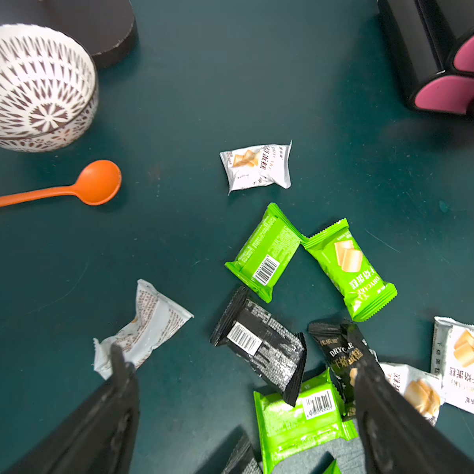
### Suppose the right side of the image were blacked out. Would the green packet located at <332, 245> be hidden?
yes

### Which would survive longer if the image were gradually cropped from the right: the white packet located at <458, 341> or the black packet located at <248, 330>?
the black packet

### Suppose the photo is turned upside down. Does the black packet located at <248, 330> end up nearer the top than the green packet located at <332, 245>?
yes

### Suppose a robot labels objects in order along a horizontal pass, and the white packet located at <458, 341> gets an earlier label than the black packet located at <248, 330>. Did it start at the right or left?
right

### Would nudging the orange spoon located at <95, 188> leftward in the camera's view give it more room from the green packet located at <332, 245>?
yes

